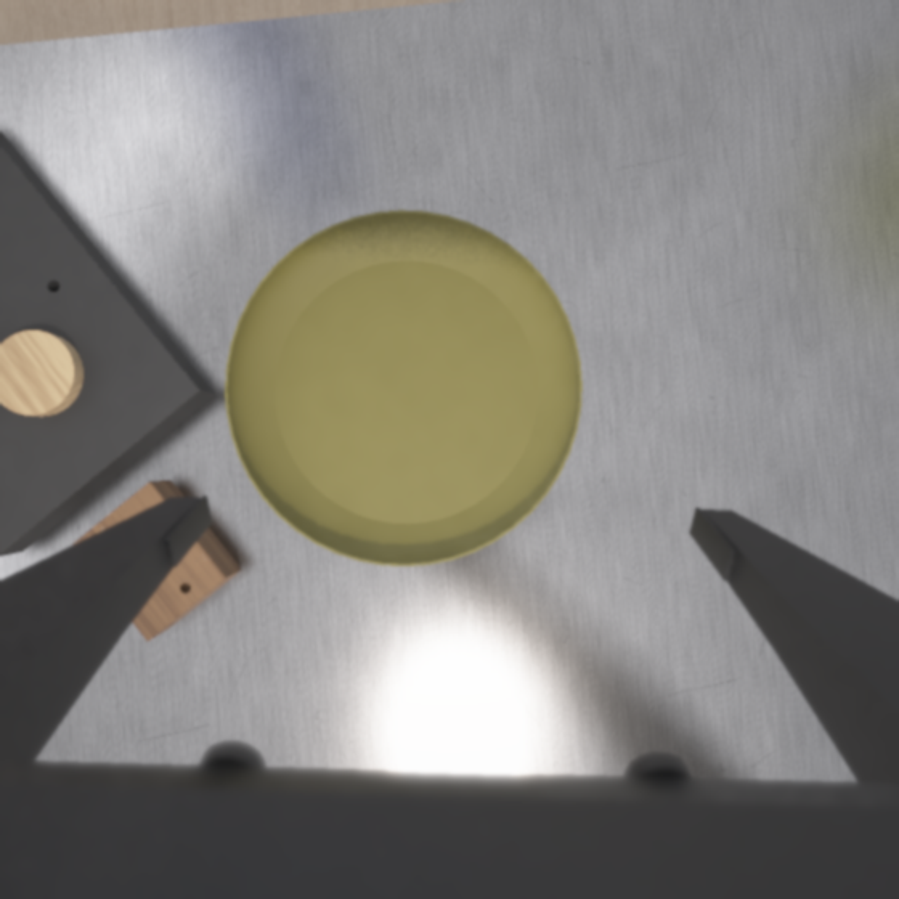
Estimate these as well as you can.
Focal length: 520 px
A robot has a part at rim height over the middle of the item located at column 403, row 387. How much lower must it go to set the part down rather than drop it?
1.7 centimetres
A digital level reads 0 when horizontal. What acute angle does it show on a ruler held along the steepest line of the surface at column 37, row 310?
0°
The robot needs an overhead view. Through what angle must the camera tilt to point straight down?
1°
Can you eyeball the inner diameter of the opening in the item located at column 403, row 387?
17.8 centimetres
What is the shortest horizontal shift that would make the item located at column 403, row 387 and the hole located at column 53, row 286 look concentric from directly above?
18.8 centimetres
